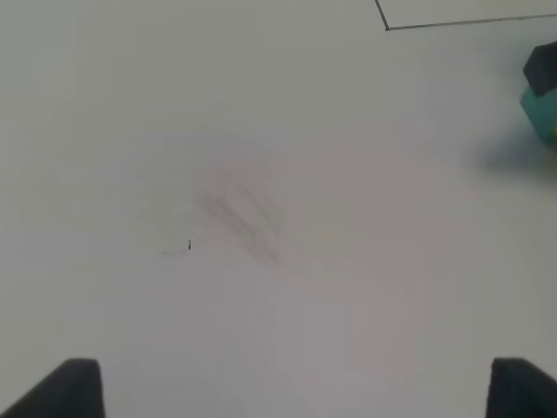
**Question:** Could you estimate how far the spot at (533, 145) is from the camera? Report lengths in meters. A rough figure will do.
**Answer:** It's 0.47 metres away.

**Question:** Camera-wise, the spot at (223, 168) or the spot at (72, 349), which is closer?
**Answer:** The spot at (72, 349) is in front.

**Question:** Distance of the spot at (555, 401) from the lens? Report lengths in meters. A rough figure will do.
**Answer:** About 0.10 metres from the camera.

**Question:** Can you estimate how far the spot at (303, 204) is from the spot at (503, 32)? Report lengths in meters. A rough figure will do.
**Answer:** ~0.24 metres

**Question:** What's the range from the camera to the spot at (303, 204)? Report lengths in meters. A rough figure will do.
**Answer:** I'd estimate 0.43 metres.

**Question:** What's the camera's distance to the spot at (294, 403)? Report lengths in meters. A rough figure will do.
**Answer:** Roughly 0.35 metres from the viewpoint.

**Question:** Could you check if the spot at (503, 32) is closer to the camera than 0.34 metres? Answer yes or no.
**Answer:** No.

